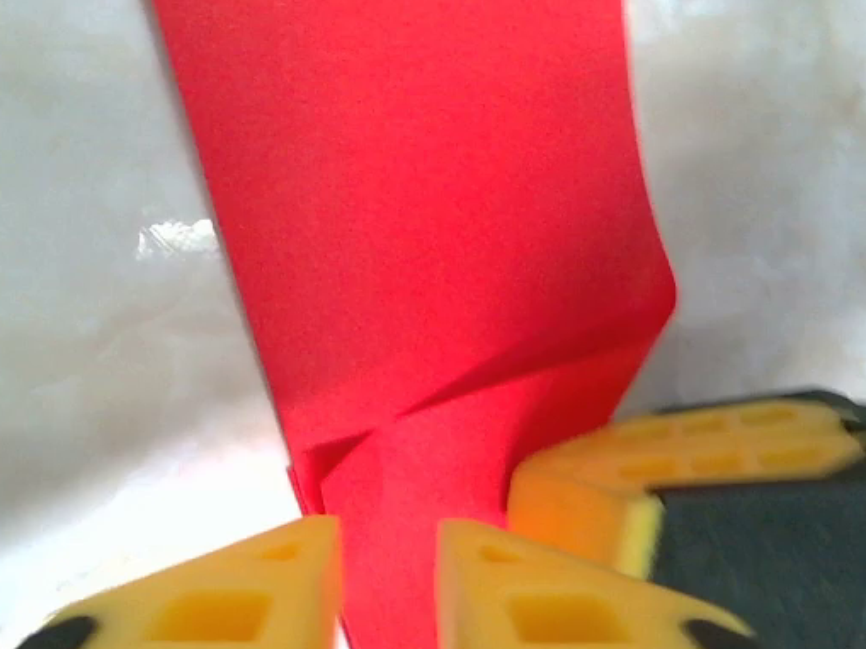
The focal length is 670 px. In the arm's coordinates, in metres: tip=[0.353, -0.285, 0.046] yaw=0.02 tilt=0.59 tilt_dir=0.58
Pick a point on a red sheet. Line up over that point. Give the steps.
Red sheet: at (398, 62)
Where the gripper would land: (302, 470)
Gap right in the image ≈ 0.019 m
Gap up in the image ≈ 0.073 m
Image right, in the arm's axes = (cos(yaw), sin(yaw)) = (cos(0.02), sin(0.02)) = (1.000, 0.020)
Image up, in the arm's axes = (-sin(yaw), cos(yaw)) = (-0.020, 1.000)
Move = gap right × image right + gap up × image up = 0.019 × (1.000, 0.020) + 0.073 × (-0.020, 1.000) = (0.018, 0.073) m
Goal = tip + move = (0.353, -0.285) + (0.018, 0.073) = (0.371, -0.212) m
Length of the move = √(0.018² + 0.073²) = 0.075 m
Lined up to begin with (within 0.02 m)? 0.075 ≥ 0.02, so no
